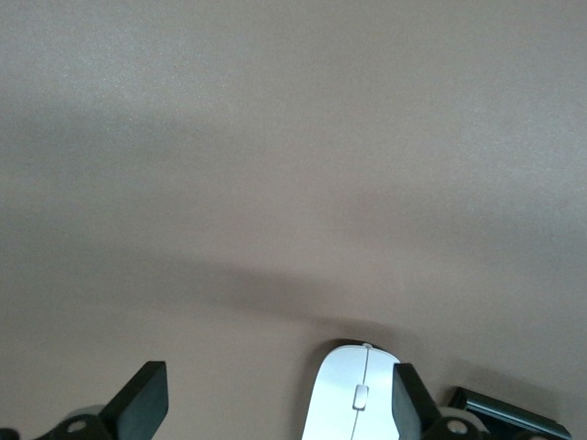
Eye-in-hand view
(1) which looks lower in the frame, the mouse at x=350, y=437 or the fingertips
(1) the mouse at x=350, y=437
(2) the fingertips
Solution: 1
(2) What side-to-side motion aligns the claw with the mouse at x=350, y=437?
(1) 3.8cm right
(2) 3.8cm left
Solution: 1
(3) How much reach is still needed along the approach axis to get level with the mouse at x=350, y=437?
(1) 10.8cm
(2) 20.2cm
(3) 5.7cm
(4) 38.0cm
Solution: 3
